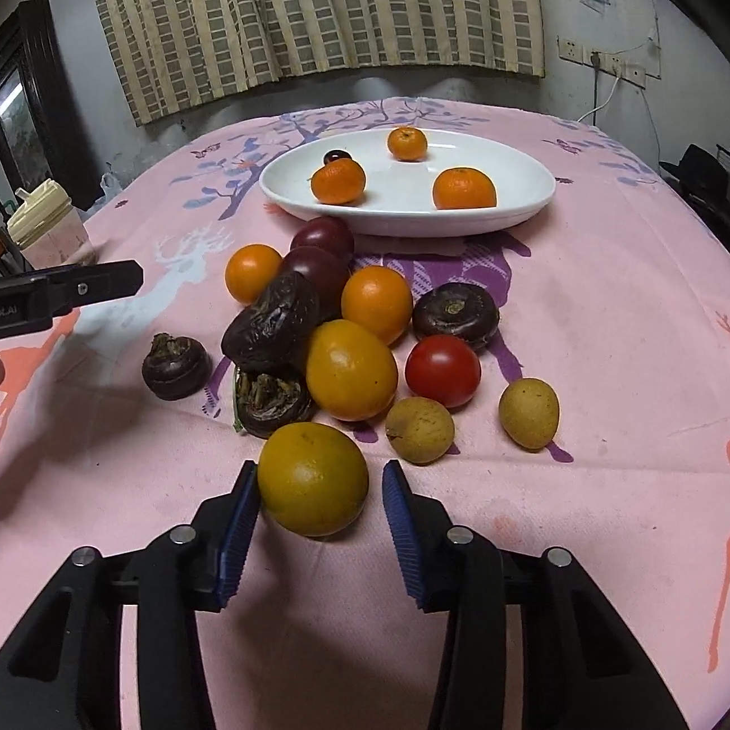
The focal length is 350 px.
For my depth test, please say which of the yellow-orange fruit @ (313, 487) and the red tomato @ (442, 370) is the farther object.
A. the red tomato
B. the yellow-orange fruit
A. the red tomato
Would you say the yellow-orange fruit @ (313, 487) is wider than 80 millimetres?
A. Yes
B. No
B. No
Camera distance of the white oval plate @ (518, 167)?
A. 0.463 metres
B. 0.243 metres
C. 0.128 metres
B. 0.243 metres
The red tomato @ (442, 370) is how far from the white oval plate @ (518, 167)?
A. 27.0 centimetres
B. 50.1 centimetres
A. 27.0 centimetres
